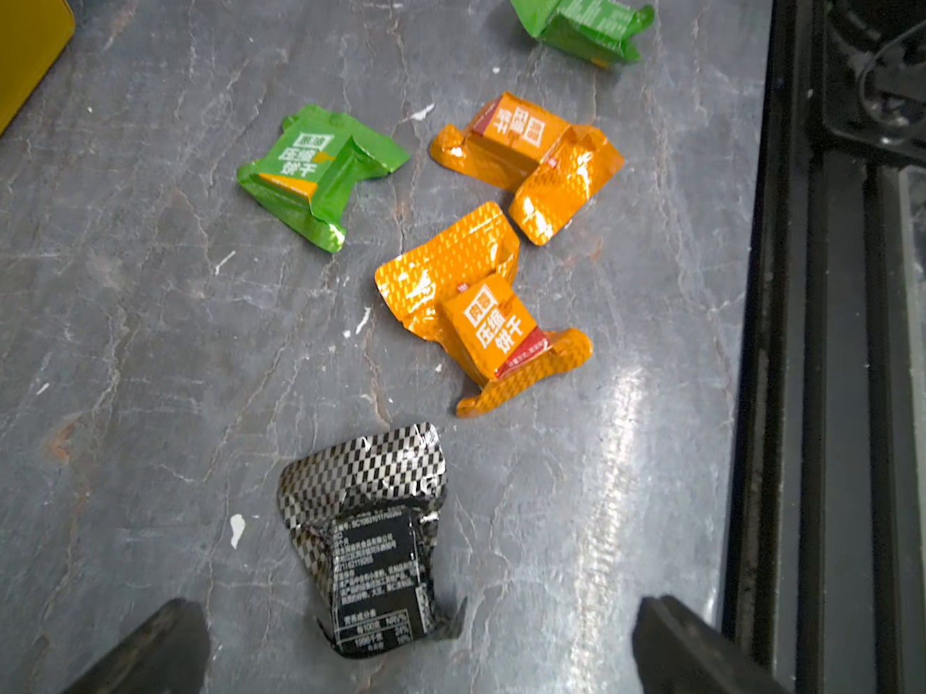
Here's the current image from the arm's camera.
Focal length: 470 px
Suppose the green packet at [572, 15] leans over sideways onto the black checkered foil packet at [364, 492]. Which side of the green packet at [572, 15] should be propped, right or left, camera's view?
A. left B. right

A

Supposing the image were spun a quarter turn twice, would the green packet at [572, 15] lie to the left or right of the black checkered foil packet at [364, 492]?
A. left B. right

A

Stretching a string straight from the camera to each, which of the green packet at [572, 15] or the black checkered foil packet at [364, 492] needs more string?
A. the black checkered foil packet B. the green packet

B

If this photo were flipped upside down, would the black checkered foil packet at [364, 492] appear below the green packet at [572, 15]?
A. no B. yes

A

